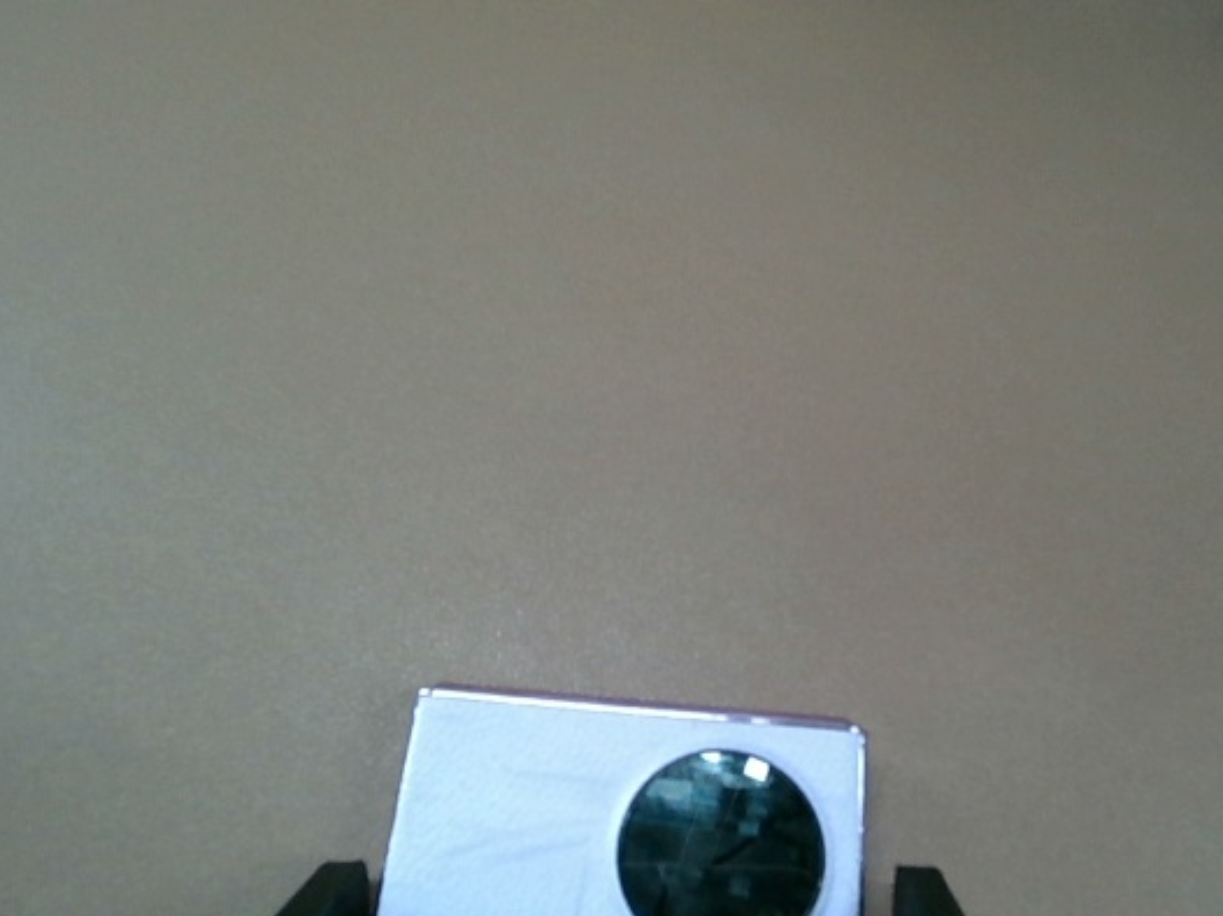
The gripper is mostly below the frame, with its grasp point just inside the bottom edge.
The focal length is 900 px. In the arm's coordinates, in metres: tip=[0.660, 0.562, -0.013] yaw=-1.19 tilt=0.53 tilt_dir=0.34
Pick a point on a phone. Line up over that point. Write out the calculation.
Phone: at (617, 905)
Going straight down, the gripper lands at: (641, 889)
Error right in the image ≈ -0.003 m
Error up in the image ≈ -0.004 m
Image right, in the arm's axes = (cos(yaw), sin(yaw)) = (cos(-1.19), sin(-1.19)) = (0.372, -0.928)
Image up, in the arm's axes = (-sin(yaw), cos(yaw)) = (0.928, 0.372)
Move = error right × image right + error up × image up = -0.003 × (0.372, -0.928) + (-0.004) × (0.928, 0.372) = (-0.005, 0.001) m
New position = tip + move = (0.660, 0.562) + (-0.005, 0.001) = (0.655, 0.563) m
Length of the move = √((-0.005)² + 0.001²) = 0.005 m
Already lined up (within 0.02 m)? 0.005 < 0.02, so yes
